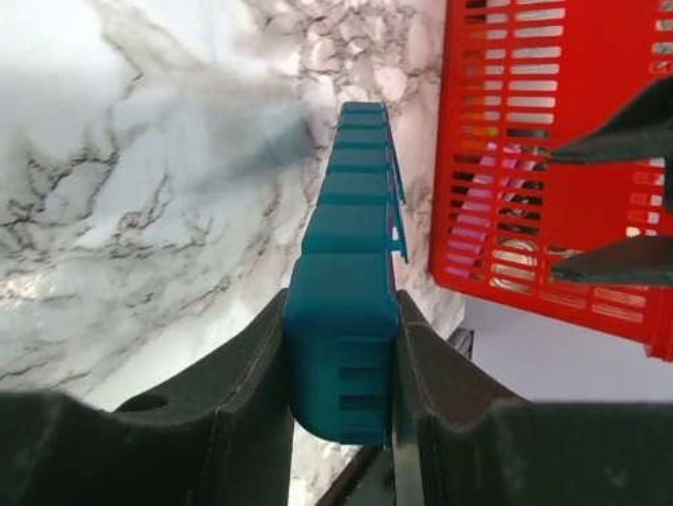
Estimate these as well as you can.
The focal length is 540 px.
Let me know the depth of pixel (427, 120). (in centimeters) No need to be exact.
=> 50 cm
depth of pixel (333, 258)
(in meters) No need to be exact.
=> 0.12 m
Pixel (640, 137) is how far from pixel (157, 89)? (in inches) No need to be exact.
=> 6 in
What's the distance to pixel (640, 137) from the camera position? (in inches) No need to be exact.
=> 7 in
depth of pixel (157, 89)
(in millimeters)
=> 180 mm
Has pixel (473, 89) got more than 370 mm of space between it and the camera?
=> yes
